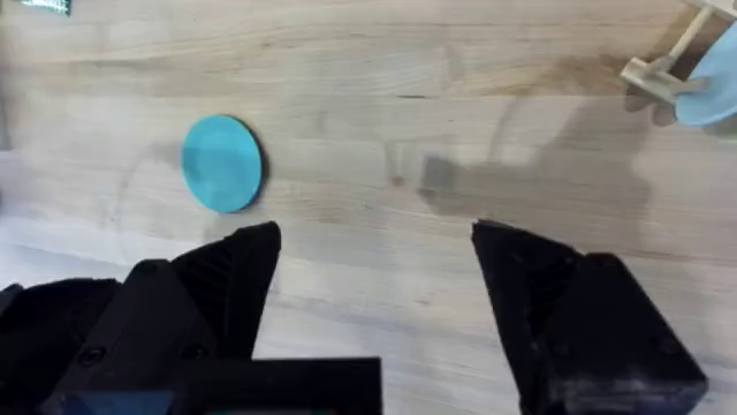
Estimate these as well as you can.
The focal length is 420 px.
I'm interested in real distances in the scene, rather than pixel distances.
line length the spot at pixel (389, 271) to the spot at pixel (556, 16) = 11.2 in
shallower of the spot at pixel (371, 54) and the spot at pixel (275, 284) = the spot at pixel (371, 54)
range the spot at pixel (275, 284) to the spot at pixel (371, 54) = 11.2 in
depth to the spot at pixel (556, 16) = 14.1 in
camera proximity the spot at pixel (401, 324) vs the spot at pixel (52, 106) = the spot at pixel (401, 324)
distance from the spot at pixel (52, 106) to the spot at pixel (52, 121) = 0.8 in
